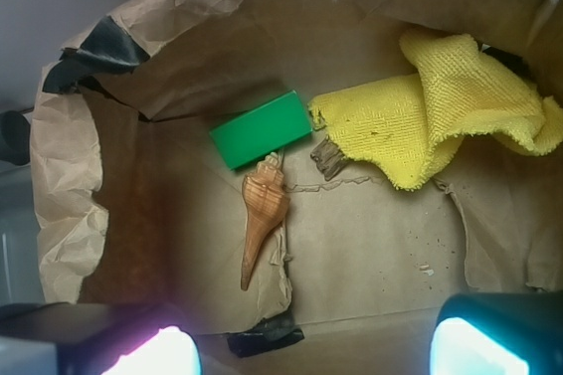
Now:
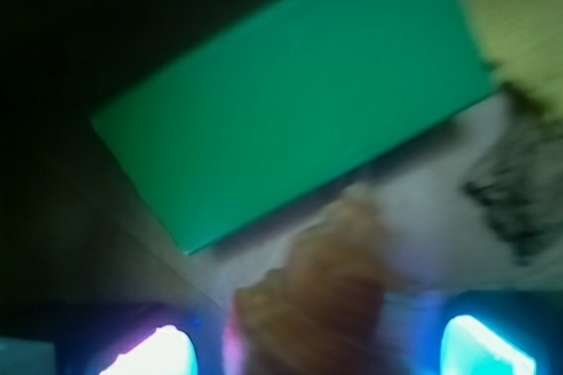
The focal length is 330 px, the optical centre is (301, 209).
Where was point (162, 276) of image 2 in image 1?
[218, 180]
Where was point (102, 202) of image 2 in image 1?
[197, 156]
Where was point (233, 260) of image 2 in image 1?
[241, 175]
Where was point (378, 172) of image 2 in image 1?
[286, 151]
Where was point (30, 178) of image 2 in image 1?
[168, 146]
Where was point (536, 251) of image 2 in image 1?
[329, 175]
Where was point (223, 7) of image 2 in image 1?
[240, 95]
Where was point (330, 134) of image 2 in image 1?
[269, 140]
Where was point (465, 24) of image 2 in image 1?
[303, 114]
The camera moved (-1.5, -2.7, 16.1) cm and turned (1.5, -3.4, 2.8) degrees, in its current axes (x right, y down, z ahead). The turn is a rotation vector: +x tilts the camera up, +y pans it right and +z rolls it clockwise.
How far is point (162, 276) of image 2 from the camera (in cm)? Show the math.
In image 1: (218, 180)
Lens distortion: small
Without the rotation = (218, 180) rotated by (-1.5, 3.4, -2.8) degrees = (238, 193)
Parallax in y = 193 - 276 = -83 px
Pixels from centre = 193 - 209 = -16 px
Depth = (focal length * move down - pixels from centre * move ahead) / parallax = (330 * (-2.7) - (-16) * 16.1) / (-83) = (-891 - (-257.6)) / (-83) = -633.4 / (-83) = 7.6 cm
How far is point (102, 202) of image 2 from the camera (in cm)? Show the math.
In image 1: (197, 156)
Lens distortion: small
Without the rotation = (197, 156) rotated by (-1.5, 3.4, -2.8) degrees = (216, 170)
Parallax in x = 216 - 102 = 114 px
Pixels from centre = 216 - 301 = -85 px
Depth = (focal length * move right - pixels from centre * move ahead) / parallax = (330 * (-1.5) - (-85) * 16.1) / 114 = (-495 - (-1368.5)) / 114 = 873.5 / 114 = 7.7 cm
